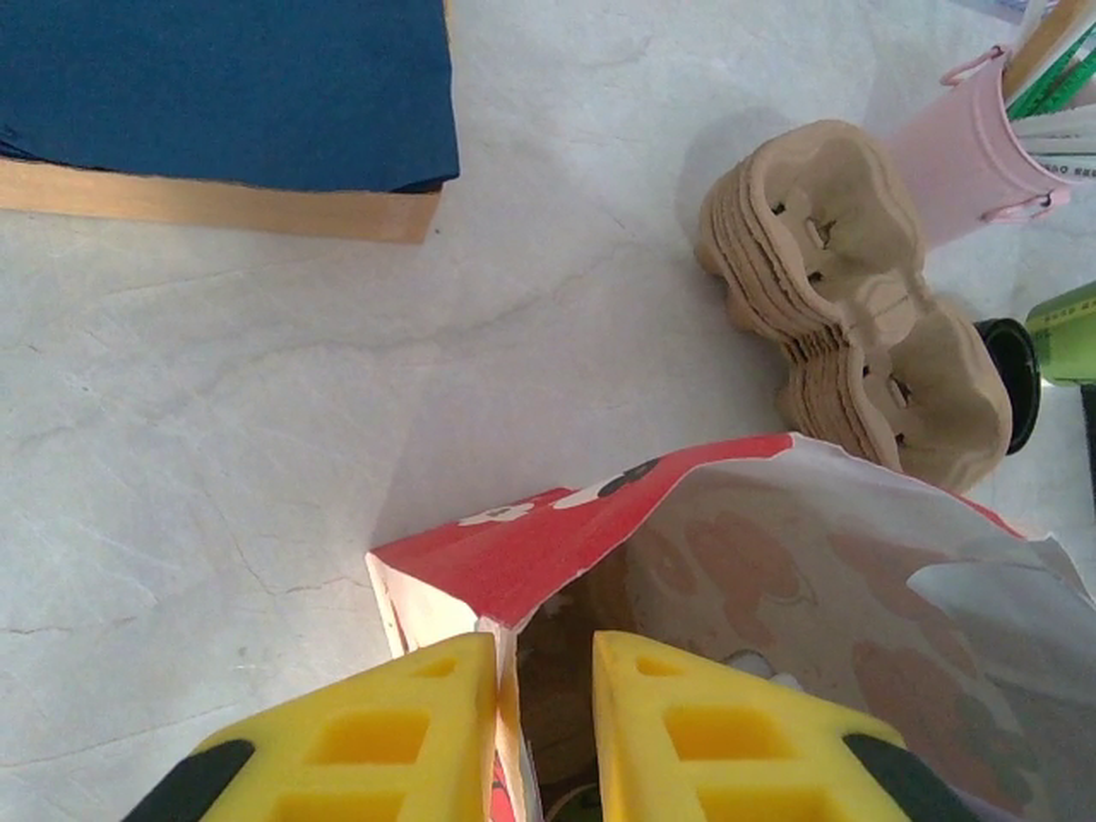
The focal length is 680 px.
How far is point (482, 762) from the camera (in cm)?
7.4
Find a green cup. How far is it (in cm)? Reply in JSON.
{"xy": [1064, 321], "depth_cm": 46.8}
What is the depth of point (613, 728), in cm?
7.3
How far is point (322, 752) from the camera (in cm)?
6.5
